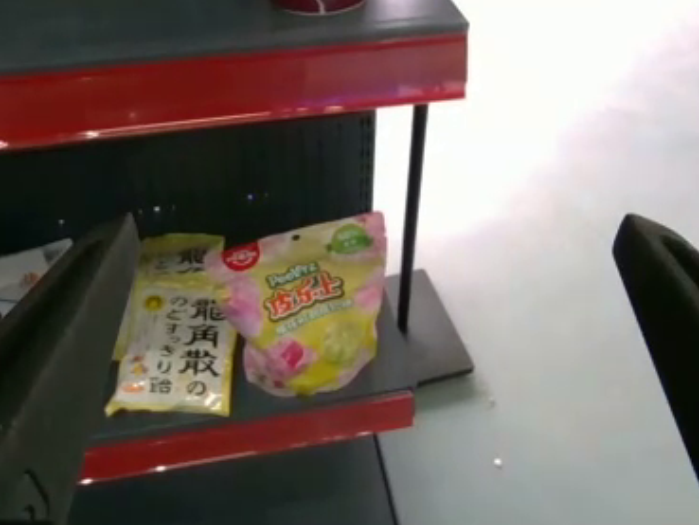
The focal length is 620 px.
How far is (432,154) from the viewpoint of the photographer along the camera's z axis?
72.22 inches

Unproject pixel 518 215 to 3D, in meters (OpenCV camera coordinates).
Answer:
(0.449, -0.124, 1.672)

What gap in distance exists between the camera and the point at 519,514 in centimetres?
111.9

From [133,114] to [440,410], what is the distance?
3.357 ft

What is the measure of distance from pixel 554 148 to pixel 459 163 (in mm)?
302

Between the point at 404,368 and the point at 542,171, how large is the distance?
1242 millimetres

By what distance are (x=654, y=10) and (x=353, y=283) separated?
2.425m

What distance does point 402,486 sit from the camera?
1.143 metres

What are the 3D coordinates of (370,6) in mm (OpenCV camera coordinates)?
(14, -165, 403)

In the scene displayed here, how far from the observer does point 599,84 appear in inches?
82.99

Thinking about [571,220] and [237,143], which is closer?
[237,143]

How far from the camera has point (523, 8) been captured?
2451mm

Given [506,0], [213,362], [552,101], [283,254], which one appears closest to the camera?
[283,254]

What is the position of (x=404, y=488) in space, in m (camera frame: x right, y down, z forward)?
(0.101, 0.413, 1.141)

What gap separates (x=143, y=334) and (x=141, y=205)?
0.192m

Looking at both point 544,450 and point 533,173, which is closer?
point 544,450

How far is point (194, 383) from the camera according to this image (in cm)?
67.7

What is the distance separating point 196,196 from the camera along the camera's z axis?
0.828 m

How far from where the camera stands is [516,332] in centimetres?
140.2

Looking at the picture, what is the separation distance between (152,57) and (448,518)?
3.244 feet

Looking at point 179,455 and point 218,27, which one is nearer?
point 218,27

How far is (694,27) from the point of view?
94.51 inches

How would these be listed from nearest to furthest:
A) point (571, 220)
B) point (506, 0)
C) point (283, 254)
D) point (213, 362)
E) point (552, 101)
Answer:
point (283, 254), point (213, 362), point (571, 220), point (552, 101), point (506, 0)
